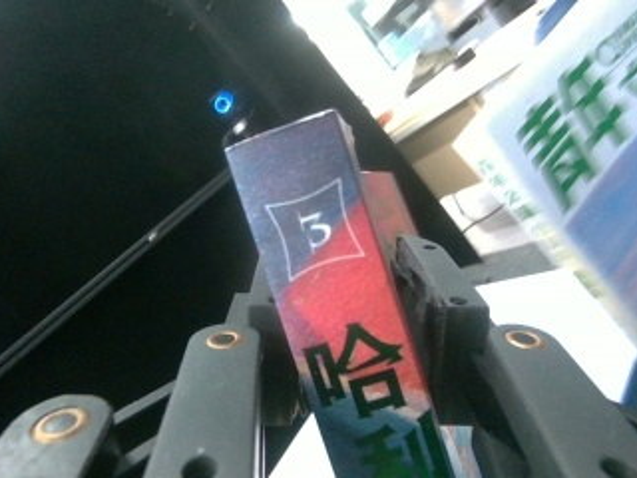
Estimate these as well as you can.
[INFO] viewer distance to the point at (227, 373) (cm): 6.3
[INFO] Euclidean the point at (58, 106)–the point at (12, 299) (cm): 59.6
[INFO] distance from camera to the point at (10, 178) (cm): 116.5
[INFO] the point at (58, 106) camera depth (cm): 129.0
[INFO] the point at (393, 437) to the point at (634, 331) straight line (cm): 23.8
[INFO] d(the point at (596, 247), the point at (10, 178)) (cm): 137.4
[INFO] estimated depth of the point at (596, 247) (cm): 24.0
[INFO] farther item, the point at (634, 331) vs the point at (393, 437): point at (634, 331)
